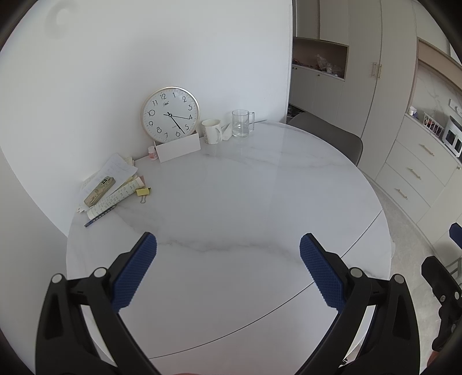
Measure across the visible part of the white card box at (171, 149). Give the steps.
Physical span ≈ 18.8 cm
Endpoints: (157, 154), (199, 140)
Span in the image = √((199 - 157)² + (154 - 140)²) = 44 px
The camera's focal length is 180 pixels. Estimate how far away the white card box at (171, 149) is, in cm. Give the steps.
Distance = focal length · physical span / span in the image = 180 · 18.8 / 44 = 76.9 cm
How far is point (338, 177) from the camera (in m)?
0.617
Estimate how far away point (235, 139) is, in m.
0.829
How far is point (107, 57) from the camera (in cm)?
40.4
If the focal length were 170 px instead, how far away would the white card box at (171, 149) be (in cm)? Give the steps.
Distance = focal length · physical span / span in the image = 170 · 18.8 / 44 = 72.6 cm
